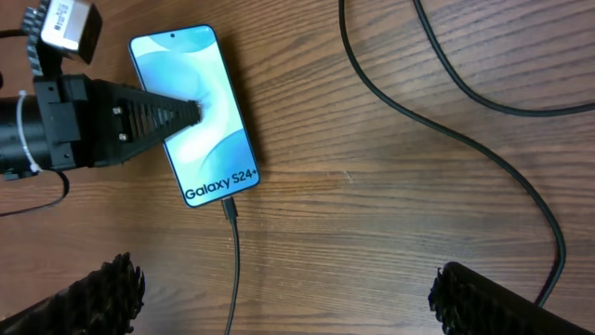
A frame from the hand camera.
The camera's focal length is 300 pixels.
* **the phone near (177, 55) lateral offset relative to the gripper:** 10.5 centimeters to the left
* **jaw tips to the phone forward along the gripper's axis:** 20.7 centimeters
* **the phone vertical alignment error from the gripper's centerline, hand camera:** 5.0 centimeters up
